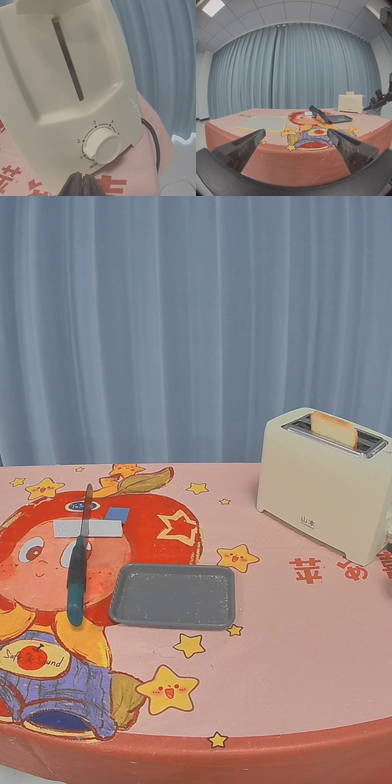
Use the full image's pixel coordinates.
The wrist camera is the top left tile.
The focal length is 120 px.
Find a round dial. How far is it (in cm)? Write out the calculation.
Pixel: (102, 144)
Edge pixels: (95, 162), (112, 129)
Span in pixels = √((112 - 95)² + (162 - 129)²) = 37 px
Actual span ≈ 2.8 cm
Depth = focal length · actual span / span in pixels = 120 · 2.8 / 37 = 9.1 cm
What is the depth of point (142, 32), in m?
0.609
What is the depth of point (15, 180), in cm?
13.5
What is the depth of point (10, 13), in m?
0.054
